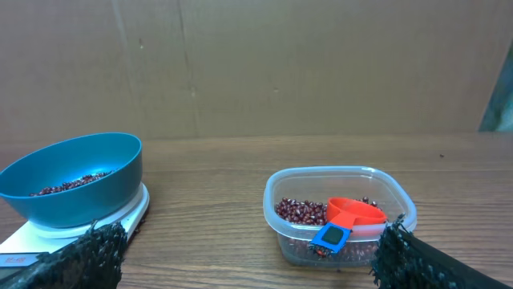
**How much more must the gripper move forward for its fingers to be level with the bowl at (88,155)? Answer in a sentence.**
For the fingertips to be even with the bowl at (88,155), the arm must advance 30.1 centimetres.

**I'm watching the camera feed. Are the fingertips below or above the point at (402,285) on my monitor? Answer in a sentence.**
The fingertips appear above the point at (402,285) in the image.

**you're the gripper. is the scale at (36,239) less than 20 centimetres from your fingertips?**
no

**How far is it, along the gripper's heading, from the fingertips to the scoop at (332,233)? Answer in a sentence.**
Along the gripper's pointing direction, the scoop at (332,233) lies ahead of the fingertips by 9.9 centimetres.

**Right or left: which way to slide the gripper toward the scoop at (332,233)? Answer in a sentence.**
The scoop at (332,233) lies to the gripper's right.

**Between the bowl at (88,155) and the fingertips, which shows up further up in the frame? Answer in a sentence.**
The bowl at (88,155) is further up in the frame.

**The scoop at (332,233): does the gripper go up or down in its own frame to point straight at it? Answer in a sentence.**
To aim directly at the scoop at (332,233), the end effector must shift, in its own frame, down.

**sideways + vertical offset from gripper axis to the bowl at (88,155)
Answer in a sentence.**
The in-plane displacement from the gripper axis to the bowl at (88,155) amounts to 27.3 centimetres to the left and 12.2 centimetres down.

